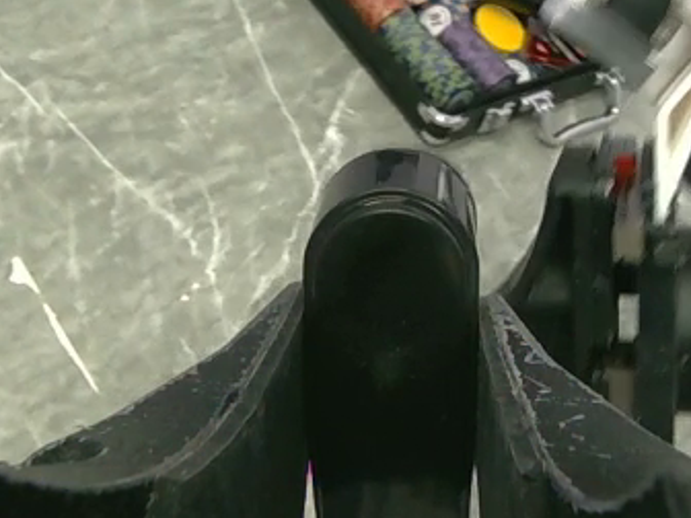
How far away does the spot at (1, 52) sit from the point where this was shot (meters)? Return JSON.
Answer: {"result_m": 0.562}
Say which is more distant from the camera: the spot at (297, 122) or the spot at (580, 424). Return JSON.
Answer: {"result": "spot at (297, 122)"}
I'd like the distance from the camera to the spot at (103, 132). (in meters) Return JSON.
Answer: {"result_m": 0.546}
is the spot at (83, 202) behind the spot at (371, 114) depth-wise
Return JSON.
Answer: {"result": false}
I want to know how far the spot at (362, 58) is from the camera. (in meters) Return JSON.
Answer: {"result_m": 0.641}
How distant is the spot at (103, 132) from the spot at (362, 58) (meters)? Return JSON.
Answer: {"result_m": 0.211}
